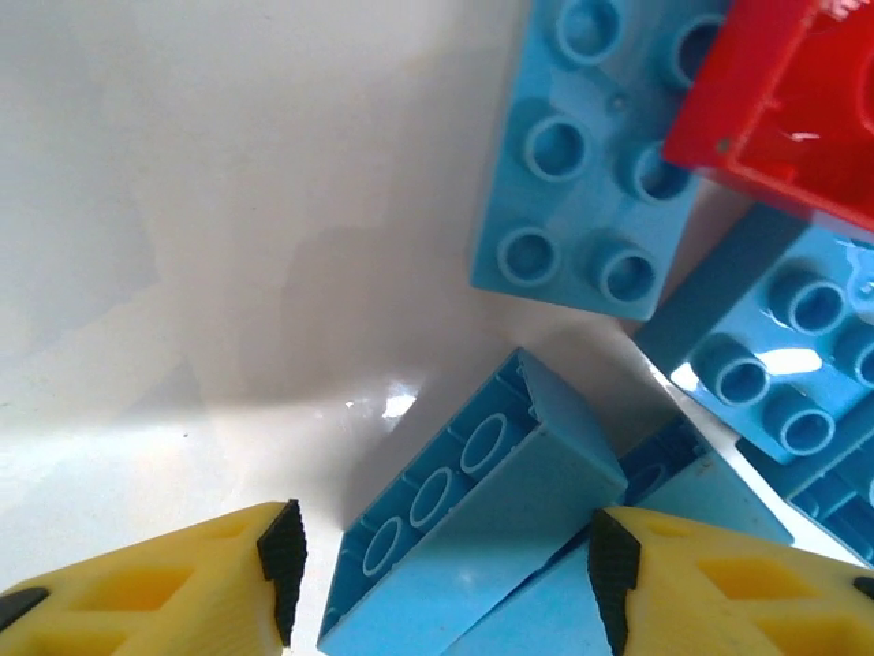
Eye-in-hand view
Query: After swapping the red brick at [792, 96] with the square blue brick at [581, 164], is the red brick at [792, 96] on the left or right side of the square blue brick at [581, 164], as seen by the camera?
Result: left
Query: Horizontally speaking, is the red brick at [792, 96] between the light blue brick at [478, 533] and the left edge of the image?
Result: no
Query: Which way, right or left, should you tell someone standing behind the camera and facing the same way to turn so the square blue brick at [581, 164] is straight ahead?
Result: right
